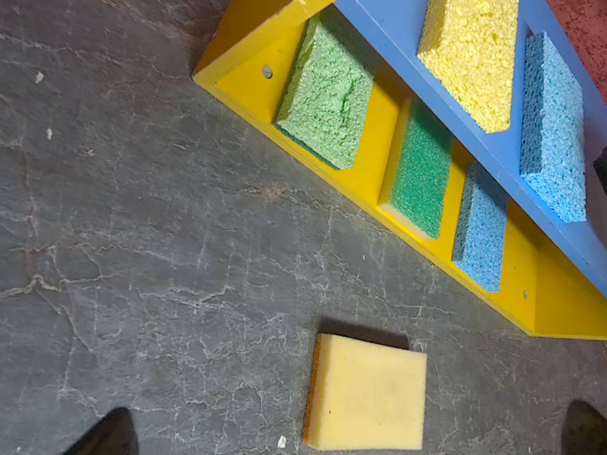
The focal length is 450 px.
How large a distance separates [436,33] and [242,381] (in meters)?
0.236

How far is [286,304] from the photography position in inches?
13.40

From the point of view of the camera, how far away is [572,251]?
0.348 meters

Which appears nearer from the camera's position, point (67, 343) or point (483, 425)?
point (67, 343)

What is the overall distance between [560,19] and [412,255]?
14.71 inches

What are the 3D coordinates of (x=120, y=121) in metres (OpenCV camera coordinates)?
(-0.108, -0.061, 0.277)

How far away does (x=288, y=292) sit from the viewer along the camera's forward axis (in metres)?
0.342

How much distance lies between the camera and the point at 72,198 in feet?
0.848

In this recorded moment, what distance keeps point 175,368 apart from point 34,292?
0.086 meters

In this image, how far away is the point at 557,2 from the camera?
20.17 inches

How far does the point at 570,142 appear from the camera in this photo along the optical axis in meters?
0.327

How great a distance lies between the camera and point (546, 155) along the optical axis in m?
0.292

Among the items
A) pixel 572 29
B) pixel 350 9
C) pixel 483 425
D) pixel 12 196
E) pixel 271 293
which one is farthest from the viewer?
pixel 572 29

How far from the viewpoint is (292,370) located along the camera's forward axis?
1.112ft

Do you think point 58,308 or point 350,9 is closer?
point 350,9

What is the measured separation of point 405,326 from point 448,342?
0.072 meters

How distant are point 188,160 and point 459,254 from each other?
0.949 feet

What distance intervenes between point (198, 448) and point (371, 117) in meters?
0.274

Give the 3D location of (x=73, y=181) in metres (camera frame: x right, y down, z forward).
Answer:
(-0.125, -0.025, 0.260)

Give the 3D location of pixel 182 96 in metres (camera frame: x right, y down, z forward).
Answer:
(-0.080, -0.083, 0.303)

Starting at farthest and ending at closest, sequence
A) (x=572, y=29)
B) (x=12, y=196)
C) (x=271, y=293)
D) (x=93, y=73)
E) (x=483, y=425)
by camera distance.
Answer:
(x=572, y=29), (x=483, y=425), (x=271, y=293), (x=93, y=73), (x=12, y=196)

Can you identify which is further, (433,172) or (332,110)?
(433,172)

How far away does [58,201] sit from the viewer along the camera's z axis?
255 mm
